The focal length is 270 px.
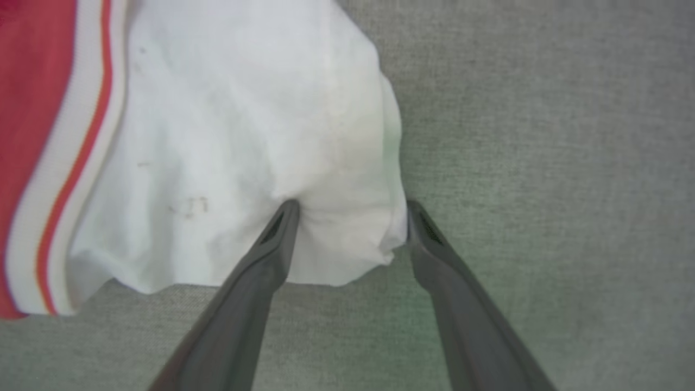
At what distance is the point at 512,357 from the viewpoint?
54mm
